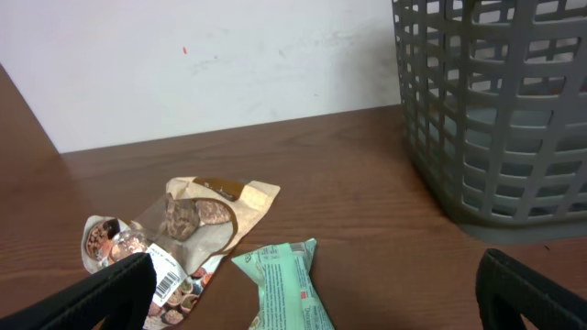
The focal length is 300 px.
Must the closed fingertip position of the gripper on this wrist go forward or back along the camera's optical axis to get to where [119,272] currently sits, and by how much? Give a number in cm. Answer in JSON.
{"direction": "back", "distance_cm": 2.3}

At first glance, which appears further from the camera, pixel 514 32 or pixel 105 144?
pixel 105 144

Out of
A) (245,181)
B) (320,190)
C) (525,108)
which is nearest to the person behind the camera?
(525,108)

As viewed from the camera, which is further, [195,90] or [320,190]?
[195,90]

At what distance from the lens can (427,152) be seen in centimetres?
34.1

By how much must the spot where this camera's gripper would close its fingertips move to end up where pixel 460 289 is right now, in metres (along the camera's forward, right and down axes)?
(-0.011, 0.048, 0.002)

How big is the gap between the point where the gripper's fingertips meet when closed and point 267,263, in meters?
0.166

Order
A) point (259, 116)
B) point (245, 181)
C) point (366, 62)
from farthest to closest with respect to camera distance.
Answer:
point (259, 116)
point (366, 62)
point (245, 181)

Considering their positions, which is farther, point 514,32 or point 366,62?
point 366,62

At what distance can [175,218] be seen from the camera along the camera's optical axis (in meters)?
0.347

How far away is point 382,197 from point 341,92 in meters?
0.293

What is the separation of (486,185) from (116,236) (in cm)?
35.4

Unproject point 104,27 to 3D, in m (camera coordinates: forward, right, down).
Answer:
(0.533, -0.346, -0.249)

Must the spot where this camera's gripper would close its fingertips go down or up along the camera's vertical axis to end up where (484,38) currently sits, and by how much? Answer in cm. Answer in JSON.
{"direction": "up", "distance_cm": 11.5}

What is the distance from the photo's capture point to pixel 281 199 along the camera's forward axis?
1.322ft

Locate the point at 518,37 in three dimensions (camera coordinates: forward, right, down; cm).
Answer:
(17.4, 13.2, -7.6)

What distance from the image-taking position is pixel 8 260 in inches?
14.90

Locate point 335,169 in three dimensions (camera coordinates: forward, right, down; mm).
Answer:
(445, 59, 6)

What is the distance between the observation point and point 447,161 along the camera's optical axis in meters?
0.289

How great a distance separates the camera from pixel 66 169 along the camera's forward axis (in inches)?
23.20

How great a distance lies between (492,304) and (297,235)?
281mm

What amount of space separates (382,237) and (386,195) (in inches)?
2.89

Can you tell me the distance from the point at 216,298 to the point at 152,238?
0.097 m

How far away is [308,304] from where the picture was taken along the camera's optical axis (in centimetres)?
22.6

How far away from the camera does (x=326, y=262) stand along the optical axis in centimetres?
30.2

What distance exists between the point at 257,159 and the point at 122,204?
21.7 centimetres

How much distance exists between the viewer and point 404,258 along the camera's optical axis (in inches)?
11.49
